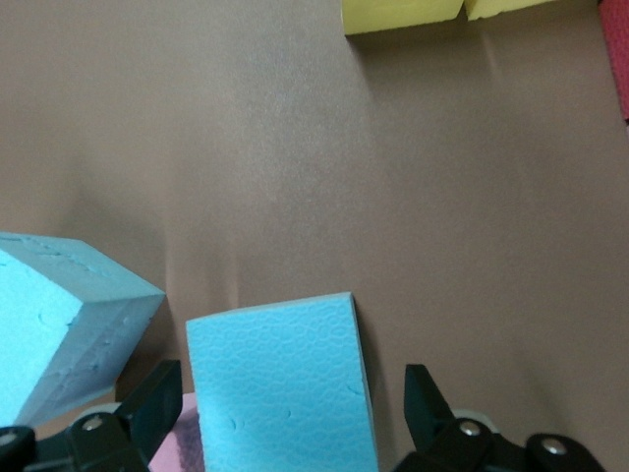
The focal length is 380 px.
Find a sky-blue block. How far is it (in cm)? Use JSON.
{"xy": [77, 312], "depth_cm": 13.9}
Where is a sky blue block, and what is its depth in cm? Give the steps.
Location: (278, 369)
Opposite edges: (199, 405), (366, 381)
Size in the image = sqrt((366 - 199)^2 + (405 - 381)^2) = 169 px
Real size: about 5.8 cm
Depth = focal length * real size / size in the image = 380 * 5.8 / 169 = 13.0 cm
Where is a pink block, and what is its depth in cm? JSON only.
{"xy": [180, 452], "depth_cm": 17.7}
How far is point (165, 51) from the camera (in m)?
0.214
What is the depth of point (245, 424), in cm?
12.9
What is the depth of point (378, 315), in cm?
18.7
